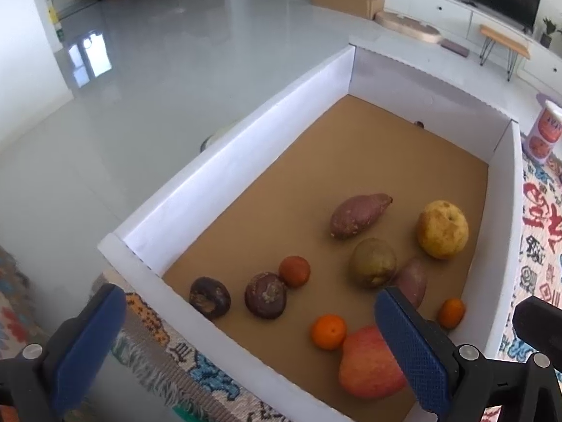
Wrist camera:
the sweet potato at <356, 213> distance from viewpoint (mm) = 305
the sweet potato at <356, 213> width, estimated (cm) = 3.7
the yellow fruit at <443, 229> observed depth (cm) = 26.6
